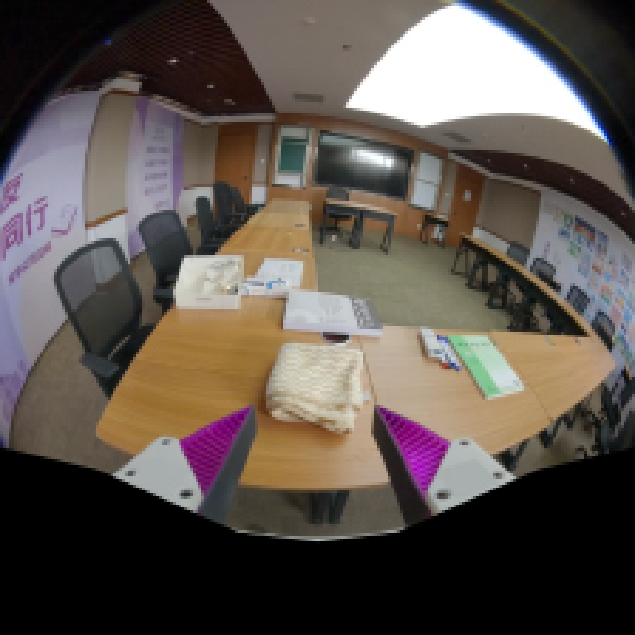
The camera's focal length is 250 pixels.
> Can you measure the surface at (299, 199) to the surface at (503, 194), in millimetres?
About 5629 millimetres, straight-line.
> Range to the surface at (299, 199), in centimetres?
The depth is 548.6 centimetres.
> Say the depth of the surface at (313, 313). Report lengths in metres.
0.736 metres from the camera.
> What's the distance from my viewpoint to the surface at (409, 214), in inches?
Approximately 227.4 inches.
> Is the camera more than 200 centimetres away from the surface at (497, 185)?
Yes
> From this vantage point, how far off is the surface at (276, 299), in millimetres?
Approximately 832 millimetres.
